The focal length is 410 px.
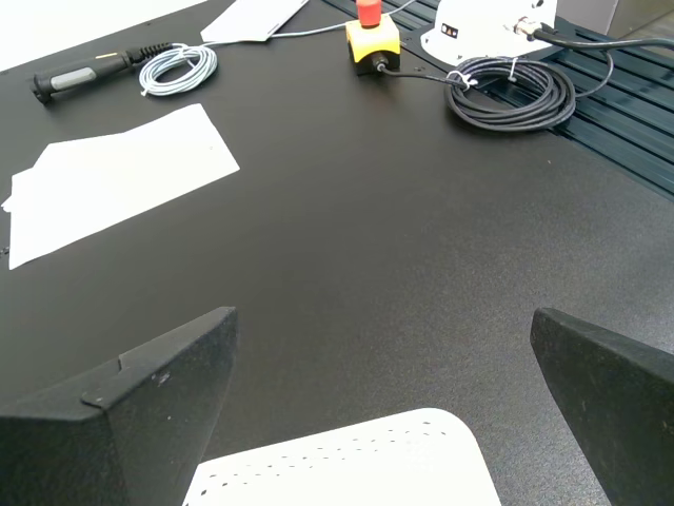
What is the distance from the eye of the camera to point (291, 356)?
0.37 metres

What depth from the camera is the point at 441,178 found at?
495 millimetres

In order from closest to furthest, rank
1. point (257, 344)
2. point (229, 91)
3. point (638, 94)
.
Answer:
point (257, 344) → point (638, 94) → point (229, 91)

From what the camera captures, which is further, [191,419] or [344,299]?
[344,299]

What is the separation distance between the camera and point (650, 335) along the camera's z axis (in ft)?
1.11

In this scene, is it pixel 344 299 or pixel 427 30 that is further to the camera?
pixel 427 30

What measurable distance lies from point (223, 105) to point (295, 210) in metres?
0.30

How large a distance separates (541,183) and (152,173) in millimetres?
513

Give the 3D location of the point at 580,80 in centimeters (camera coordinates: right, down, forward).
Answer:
(34.0, -25.2, 59.3)

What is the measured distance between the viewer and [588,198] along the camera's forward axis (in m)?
0.45

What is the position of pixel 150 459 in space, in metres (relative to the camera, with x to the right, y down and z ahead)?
(-0.033, 0.034, 0.067)

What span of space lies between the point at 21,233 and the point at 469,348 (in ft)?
1.88

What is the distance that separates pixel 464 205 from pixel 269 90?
1.363ft

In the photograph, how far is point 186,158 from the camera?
592 mm

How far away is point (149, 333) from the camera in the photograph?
407 mm

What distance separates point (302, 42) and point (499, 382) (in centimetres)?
72.4

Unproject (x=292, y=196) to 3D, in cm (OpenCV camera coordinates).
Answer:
(-6.8, -7.1, 51.0)

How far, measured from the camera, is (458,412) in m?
0.32

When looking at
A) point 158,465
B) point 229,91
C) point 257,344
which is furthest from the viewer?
point 229,91

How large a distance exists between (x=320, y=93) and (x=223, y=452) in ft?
1.77

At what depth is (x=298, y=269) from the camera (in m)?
0.43

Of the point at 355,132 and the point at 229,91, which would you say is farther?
the point at 229,91

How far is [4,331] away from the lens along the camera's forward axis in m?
0.43
